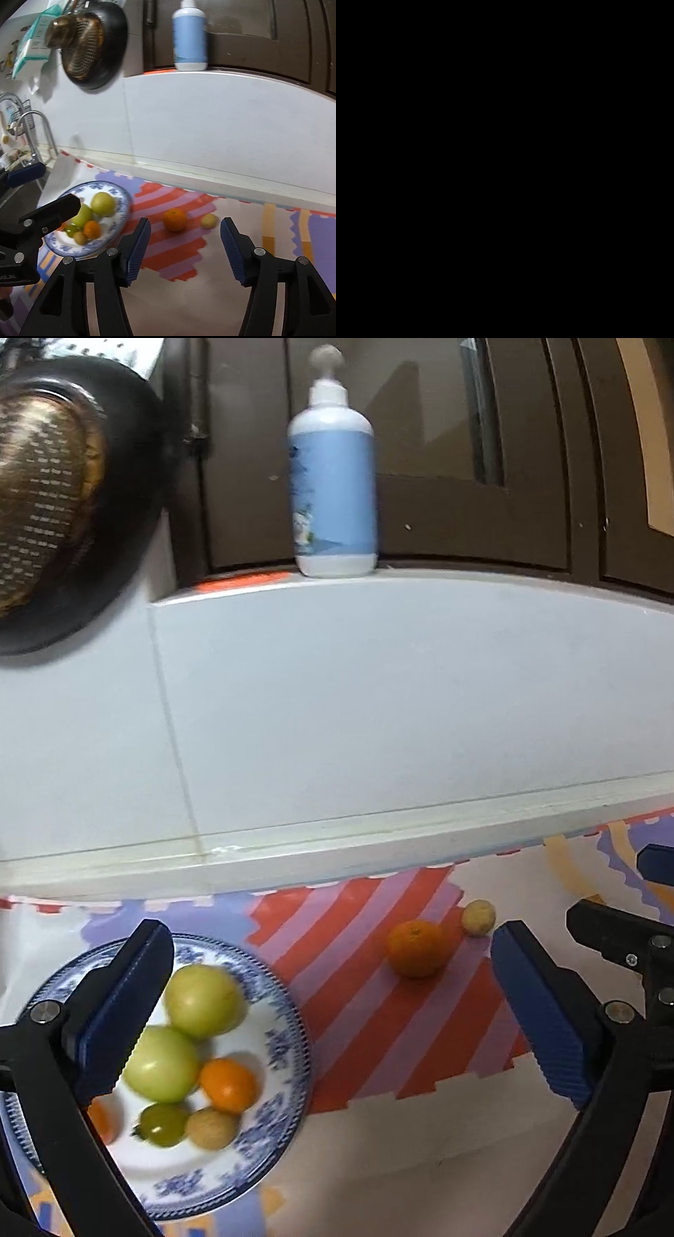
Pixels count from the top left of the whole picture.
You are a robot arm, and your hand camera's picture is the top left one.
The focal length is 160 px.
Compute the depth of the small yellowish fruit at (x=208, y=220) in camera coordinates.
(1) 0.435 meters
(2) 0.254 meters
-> (2) 0.254 meters
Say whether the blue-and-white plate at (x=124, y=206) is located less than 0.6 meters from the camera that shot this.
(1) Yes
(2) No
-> (1) Yes
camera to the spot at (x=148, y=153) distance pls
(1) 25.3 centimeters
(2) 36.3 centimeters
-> (2) 36.3 centimeters
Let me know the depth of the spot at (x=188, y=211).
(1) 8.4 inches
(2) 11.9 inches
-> (2) 11.9 inches
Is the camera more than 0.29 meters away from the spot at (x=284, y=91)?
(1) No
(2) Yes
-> (1) No
